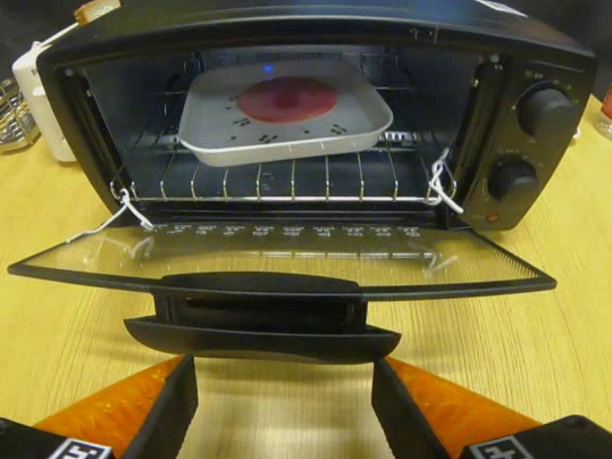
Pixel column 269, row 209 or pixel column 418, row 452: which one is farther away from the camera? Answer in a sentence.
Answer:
Depth comparison of pixel column 269, row 209 and pixel column 418, row 452: the farther is pixel column 269, row 209.
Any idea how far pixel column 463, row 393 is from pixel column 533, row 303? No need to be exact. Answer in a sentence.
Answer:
Measured in 3D, the distance from pixel column 463, row 393 to pixel column 533, row 303 is 166mm.
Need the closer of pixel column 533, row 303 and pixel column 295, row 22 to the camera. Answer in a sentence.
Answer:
Between pixel column 533, row 303 and pixel column 295, row 22, the lens is nearest to pixel column 295, row 22.
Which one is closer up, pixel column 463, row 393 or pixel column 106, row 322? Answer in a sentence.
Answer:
Between pixel column 463, row 393 and pixel column 106, row 322, the lens is nearest to pixel column 463, row 393.
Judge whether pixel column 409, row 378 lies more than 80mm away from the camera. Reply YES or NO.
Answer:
YES
